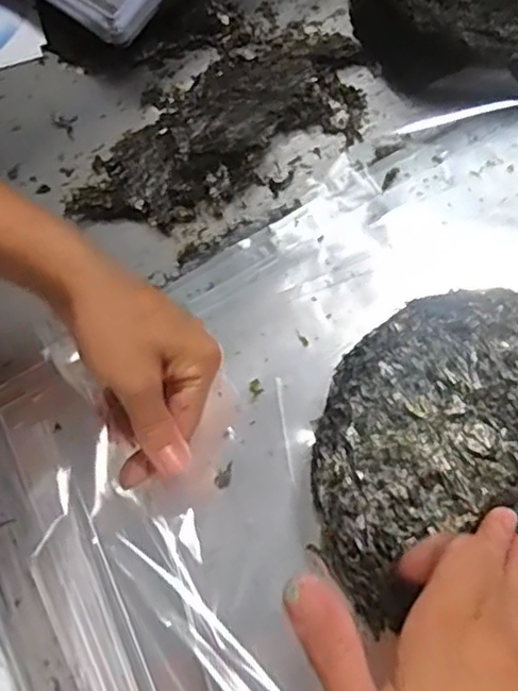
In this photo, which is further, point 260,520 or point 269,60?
point 269,60

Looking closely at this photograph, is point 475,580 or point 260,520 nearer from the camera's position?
point 475,580

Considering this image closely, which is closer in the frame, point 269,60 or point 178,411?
point 178,411

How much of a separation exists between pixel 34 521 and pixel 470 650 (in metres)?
0.26

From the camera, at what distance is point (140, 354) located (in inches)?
13.88

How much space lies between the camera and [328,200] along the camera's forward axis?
479mm

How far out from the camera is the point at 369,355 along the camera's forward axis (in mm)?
401

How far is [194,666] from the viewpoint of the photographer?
15.33 inches

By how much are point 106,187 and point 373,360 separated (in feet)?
0.78

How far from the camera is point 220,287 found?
18.20 inches

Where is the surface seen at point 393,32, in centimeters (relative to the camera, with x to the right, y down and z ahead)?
(10.3, -24.1, 49.1)

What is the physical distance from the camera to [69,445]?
0.44 meters

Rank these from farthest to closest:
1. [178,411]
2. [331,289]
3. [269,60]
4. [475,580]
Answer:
1. [269,60]
2. [331,289]
3. [178,411]
4. [475,580]

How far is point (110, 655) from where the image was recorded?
40.2cm

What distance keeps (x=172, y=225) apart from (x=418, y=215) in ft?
0.58

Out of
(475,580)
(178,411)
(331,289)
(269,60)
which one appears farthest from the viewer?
(269,60)

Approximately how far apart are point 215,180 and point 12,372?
7.55 inches

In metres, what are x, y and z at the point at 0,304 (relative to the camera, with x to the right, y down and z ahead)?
(-0.181, -0.031, 0.483)

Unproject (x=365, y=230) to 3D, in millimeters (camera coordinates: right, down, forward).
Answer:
(74, -82, 465)

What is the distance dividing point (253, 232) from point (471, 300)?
6.29 inches

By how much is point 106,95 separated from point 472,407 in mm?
370

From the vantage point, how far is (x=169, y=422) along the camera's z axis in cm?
37.3

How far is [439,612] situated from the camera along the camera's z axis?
28.6 centimetres
